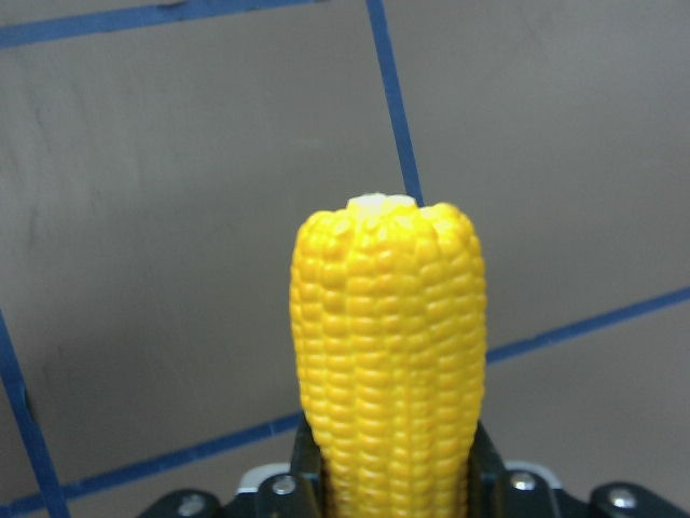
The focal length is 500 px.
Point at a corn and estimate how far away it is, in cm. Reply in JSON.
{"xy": [389, 301], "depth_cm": 11.2}
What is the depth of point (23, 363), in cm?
26.0
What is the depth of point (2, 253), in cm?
25.4
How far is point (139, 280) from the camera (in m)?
0.27
